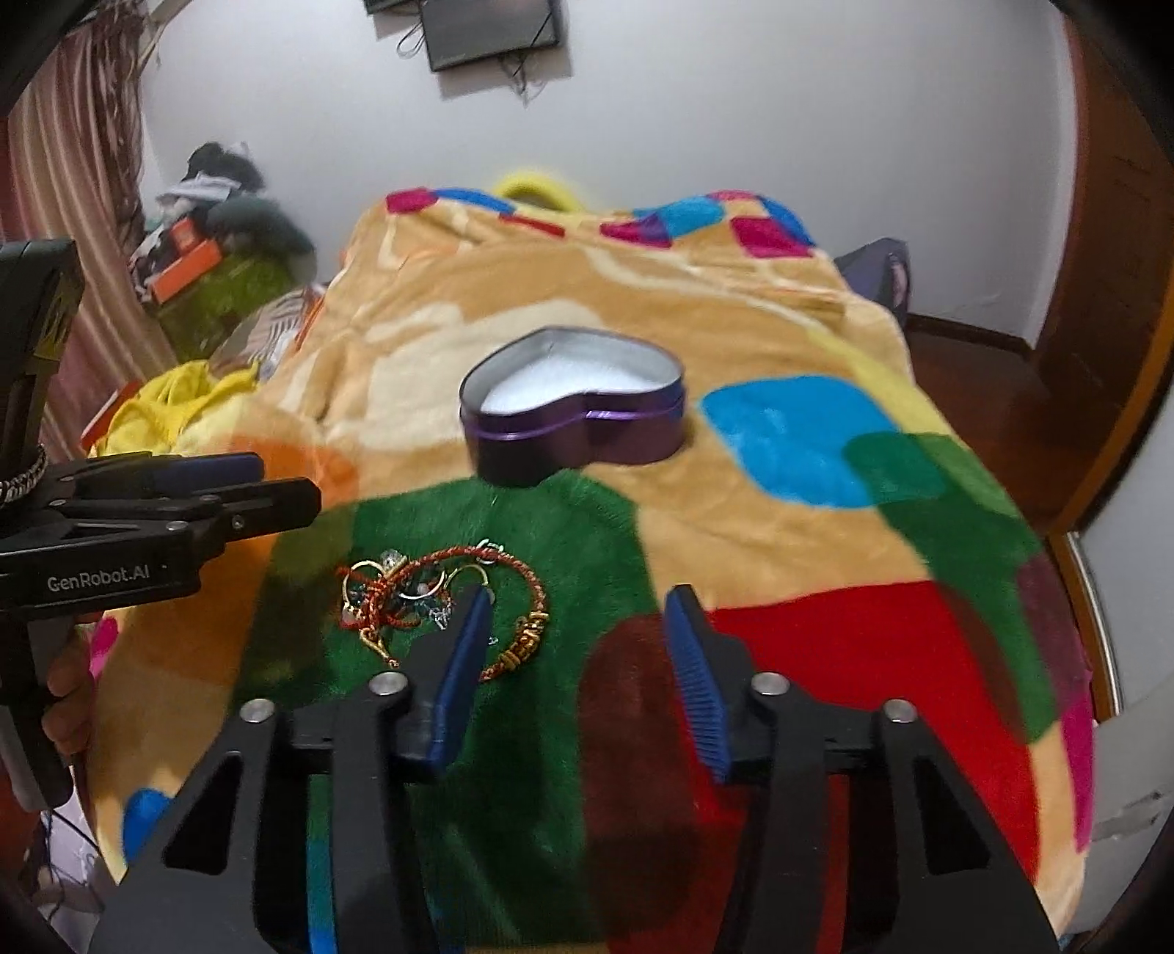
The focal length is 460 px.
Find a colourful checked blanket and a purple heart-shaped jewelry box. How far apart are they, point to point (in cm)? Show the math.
Colourful checked blanket: pixel (841, 534), depth ≈ 14.7 cm
Purple heart-shaped jewelry box: pixel (548, 422), depth ≈ 17.9 cm
Gap across the image ≈ 11.8 cm
Depth gap = 17.9 - 14.7 = 3.2 cm
Total distance = √(gap across the image² + depth gap²) = √(11.8² + 3.2²) = 12.2 cm
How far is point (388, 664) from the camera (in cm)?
13.4
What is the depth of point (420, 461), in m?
0.213
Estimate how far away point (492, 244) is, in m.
0.377
